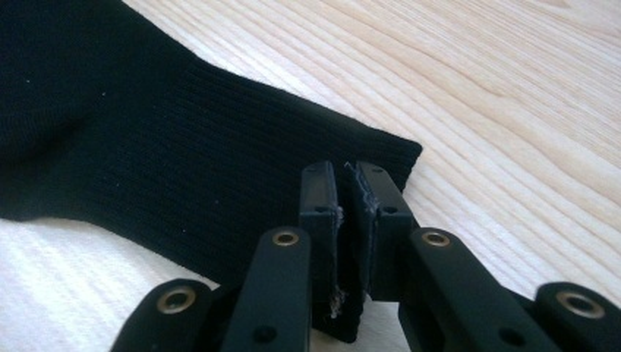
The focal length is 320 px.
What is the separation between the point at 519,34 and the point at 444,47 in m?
0.05

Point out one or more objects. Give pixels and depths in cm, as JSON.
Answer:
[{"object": "sock", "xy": [147, 147], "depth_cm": 11.6}]

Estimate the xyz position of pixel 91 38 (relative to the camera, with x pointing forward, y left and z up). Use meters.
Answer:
(0.135, 0.093, 0.058)

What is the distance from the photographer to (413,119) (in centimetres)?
13.8

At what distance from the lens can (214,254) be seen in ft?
0.29

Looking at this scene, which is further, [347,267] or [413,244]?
[347,267]

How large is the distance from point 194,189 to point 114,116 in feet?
0.15

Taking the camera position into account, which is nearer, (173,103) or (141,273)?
(141,273)

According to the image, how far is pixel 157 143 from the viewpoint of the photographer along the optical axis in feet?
0.39

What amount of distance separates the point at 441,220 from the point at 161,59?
0.430 feet

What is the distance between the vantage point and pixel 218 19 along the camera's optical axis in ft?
0.50

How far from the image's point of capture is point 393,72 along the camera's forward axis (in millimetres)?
149

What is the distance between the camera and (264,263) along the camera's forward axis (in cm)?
6.2

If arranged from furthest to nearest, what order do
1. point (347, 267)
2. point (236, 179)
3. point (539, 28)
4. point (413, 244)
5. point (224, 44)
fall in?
point (539, 28) > point (224, 44) > point (236, 179) > point (347, 267) > point (413, 244)

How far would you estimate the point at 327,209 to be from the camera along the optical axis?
0.07 meters

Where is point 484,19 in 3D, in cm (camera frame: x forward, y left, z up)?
(17.3, -9.5, 8.5)

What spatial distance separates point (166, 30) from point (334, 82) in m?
0.08

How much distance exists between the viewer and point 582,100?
0.505ft
